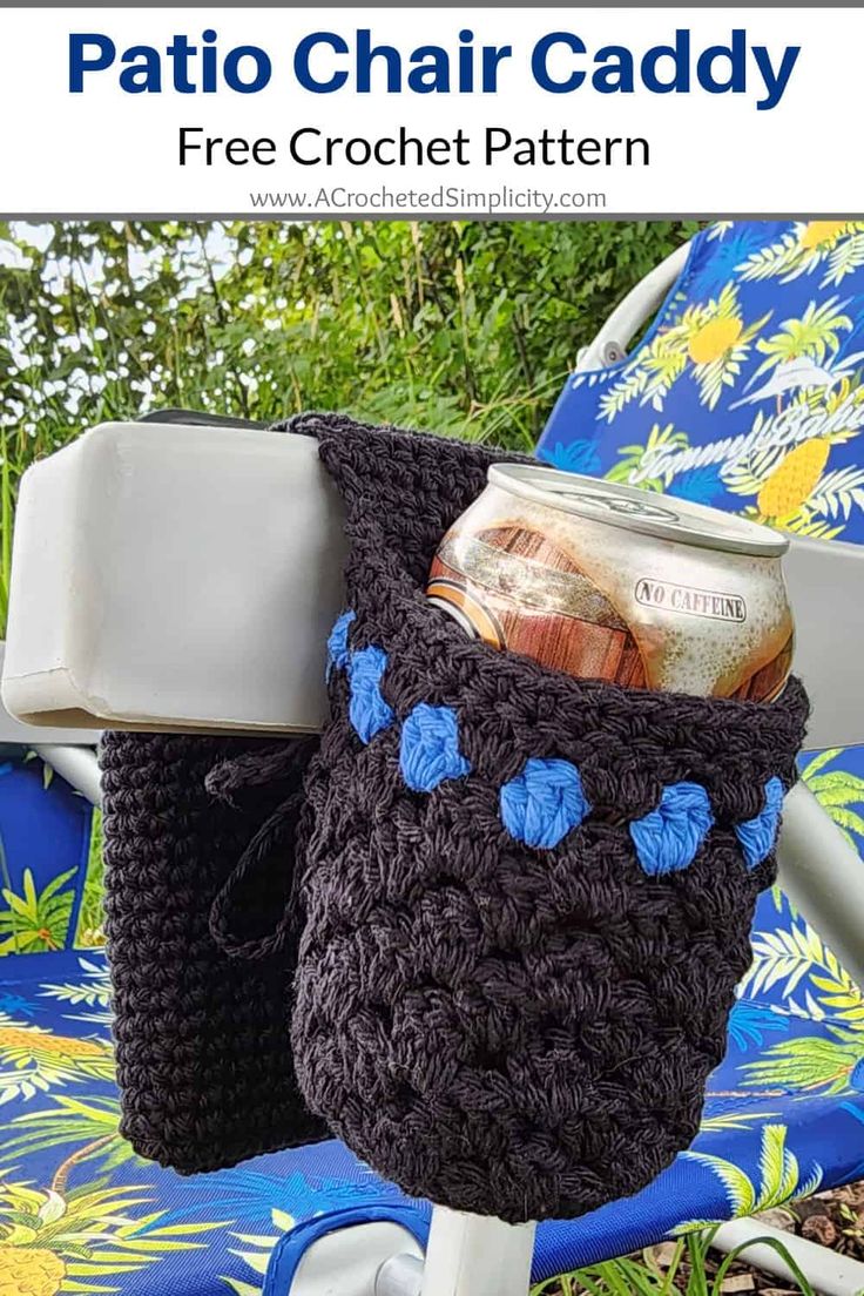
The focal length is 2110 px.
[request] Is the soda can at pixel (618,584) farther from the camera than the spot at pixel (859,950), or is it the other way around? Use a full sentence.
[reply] In this photo, of the soda can at pixel (618,584) and the spot at pixel (859,950), the more distant one is the spot at pixel (859,950).
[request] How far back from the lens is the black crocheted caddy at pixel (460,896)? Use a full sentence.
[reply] The distance between the lens and the black crocheted caddy at pixel (460,896) is 15.0 inches.
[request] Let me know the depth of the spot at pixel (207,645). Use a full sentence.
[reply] Along the camera's viewing axis, the spot at pixel (207,645) is 15.1 inches out.
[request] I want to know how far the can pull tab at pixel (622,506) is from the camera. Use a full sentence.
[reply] The can pull tab at pixel (622,506) appears at a camera distance of 15.5 inches.
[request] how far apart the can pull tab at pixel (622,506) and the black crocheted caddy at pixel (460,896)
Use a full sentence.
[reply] Measured in 3D, the distance from the can pull tab at pixel (622,506) to the black crocheted caddy at pixel (460,896) is 3.1 inches.
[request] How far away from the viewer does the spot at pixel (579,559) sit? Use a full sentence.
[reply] By my estimate, the spot at pixel (579,559) is 15.0 inches from the camera.
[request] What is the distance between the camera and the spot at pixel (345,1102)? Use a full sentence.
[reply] From the viewpoint of this photo, the spot at pixel (345,1102) is 15.4 inches away.
